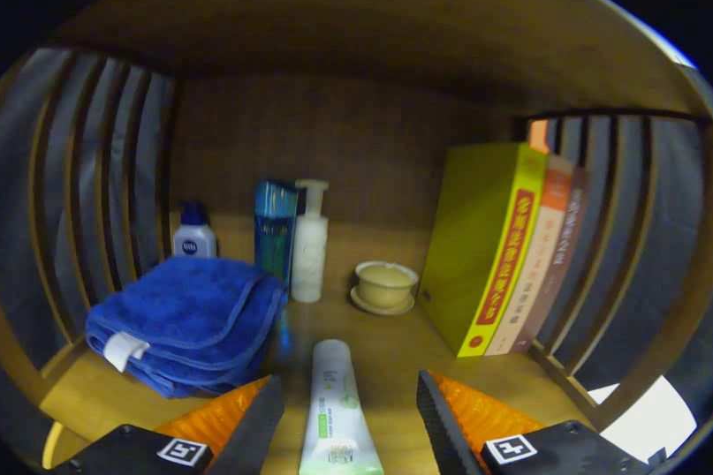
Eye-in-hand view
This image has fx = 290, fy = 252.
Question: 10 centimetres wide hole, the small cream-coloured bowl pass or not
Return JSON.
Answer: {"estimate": true}

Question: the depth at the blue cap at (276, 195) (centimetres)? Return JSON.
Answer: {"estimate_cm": 33.6}

